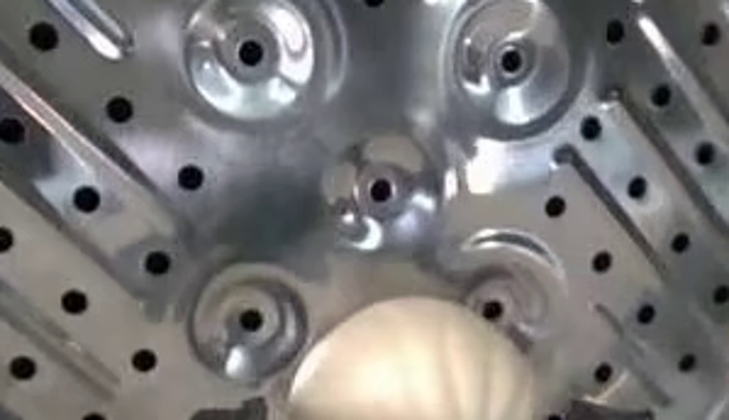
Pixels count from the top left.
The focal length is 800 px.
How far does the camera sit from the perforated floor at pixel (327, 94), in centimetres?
Around 23.2 centimetres.
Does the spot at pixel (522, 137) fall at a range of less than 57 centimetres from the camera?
Yes.
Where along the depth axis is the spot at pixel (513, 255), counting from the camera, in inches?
Around 10.1 inches.
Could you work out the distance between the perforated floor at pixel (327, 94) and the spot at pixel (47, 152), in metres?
Around 0.079 metres.
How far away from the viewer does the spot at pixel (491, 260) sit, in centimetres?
Around 25.4 centimetres.
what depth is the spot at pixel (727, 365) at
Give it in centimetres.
Around 27.9 centimetres.
